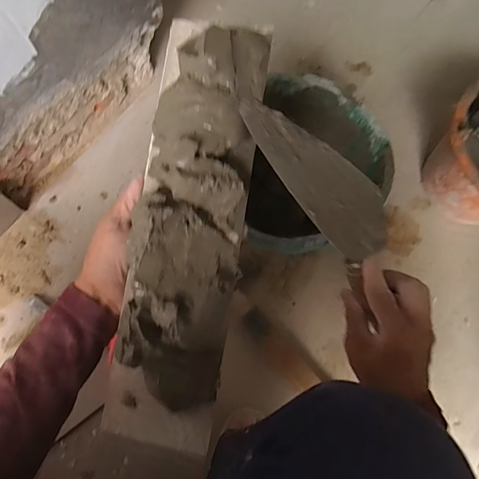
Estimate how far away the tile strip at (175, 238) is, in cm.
30.3
